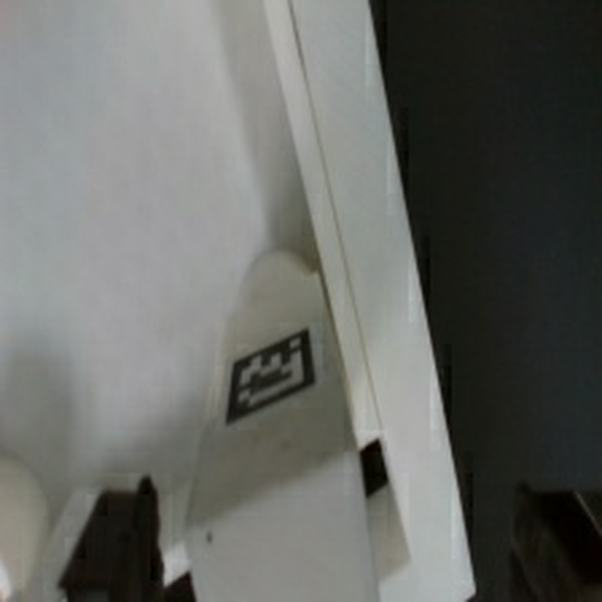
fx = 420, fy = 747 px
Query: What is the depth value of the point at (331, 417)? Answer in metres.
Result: 0.081 m from the camera.
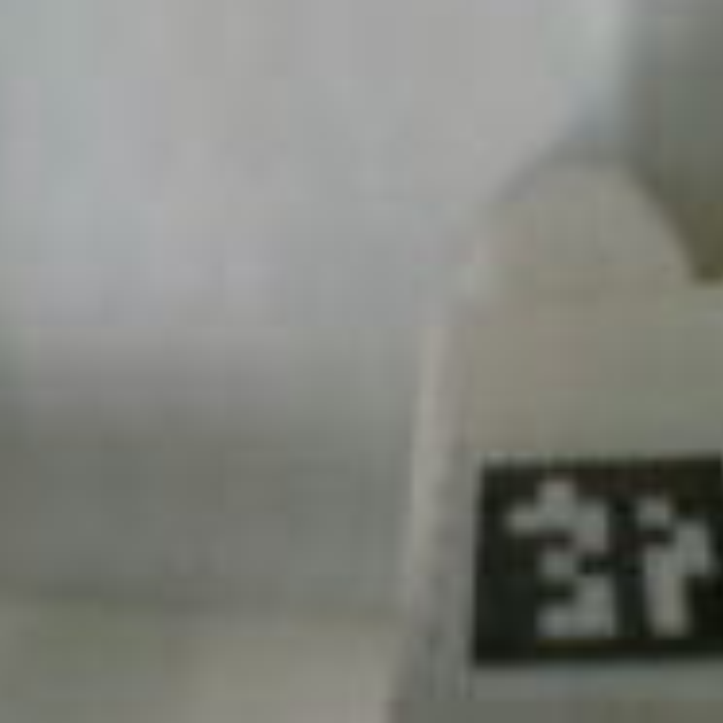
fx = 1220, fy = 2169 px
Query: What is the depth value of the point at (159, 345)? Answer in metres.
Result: 0.157 m from the camera.
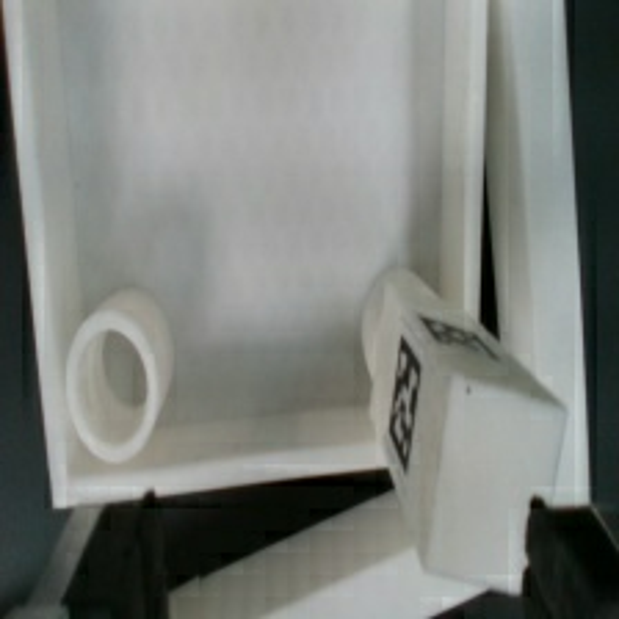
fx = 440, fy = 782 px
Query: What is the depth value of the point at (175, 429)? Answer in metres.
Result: 0.190 m from the camera.
